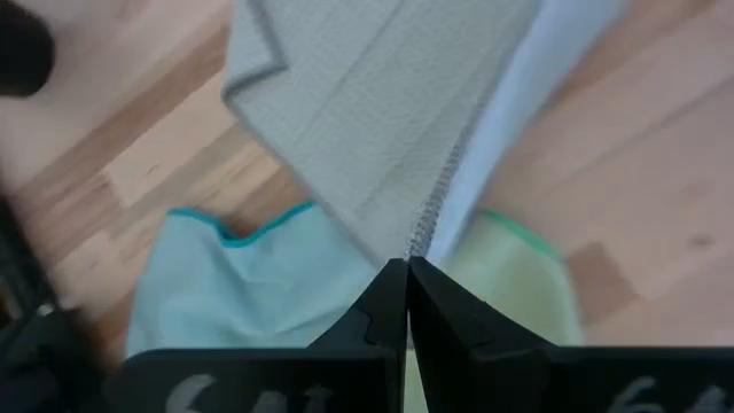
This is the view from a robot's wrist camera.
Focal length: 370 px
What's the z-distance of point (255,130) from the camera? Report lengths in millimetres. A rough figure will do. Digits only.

297

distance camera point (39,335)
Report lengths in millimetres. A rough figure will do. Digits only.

315

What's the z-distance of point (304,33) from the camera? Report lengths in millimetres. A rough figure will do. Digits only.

288

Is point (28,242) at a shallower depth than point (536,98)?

no

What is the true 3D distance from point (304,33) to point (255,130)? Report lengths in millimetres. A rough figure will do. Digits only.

84

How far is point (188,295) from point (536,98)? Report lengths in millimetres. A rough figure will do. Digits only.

298

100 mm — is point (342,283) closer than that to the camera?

no

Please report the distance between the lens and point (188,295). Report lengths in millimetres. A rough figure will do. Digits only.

293

